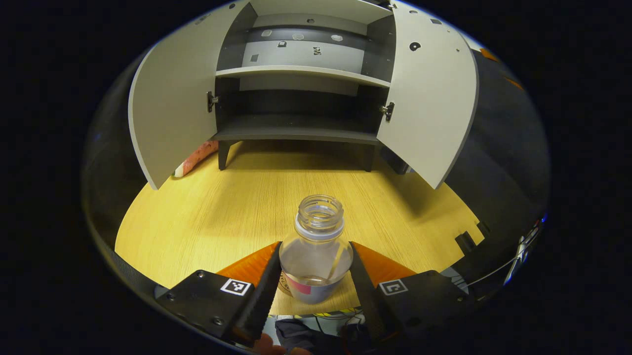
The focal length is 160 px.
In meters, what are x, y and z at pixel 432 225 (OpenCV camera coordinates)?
(0.271, 0.121, 0.279)

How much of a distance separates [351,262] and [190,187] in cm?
38.3

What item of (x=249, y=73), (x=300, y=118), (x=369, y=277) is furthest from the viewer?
(x=300, y=118)

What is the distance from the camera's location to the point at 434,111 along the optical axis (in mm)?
189

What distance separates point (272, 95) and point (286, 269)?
1.881 feet

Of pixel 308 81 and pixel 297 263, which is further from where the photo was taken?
pixel 308 81

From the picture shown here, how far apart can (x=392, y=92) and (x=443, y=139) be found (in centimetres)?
19.8

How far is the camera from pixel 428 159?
21.6cm

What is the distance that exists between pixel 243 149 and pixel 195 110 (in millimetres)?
263

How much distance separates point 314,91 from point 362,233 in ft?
1.719

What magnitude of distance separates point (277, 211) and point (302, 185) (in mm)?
96

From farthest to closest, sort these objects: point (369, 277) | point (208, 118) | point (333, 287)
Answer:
1. point (208, 118)
2. point (333, 287)
3. point (369, 277)

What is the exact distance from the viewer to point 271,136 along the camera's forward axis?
314mm

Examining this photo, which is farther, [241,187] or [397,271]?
[241,187]

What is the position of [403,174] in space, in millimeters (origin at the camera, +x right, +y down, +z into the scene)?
(272, -20, 438)

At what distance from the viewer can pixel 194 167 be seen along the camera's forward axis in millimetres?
354

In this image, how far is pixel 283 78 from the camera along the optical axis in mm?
435

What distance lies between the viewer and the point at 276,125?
1.189 ft

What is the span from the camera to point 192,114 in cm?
19.1

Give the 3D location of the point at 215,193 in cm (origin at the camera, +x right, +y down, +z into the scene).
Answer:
(-21.8, 3.3, 29.3)

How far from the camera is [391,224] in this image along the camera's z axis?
0.279 meters

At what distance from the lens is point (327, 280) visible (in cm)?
9.7

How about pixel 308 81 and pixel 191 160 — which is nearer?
pixel 191 160
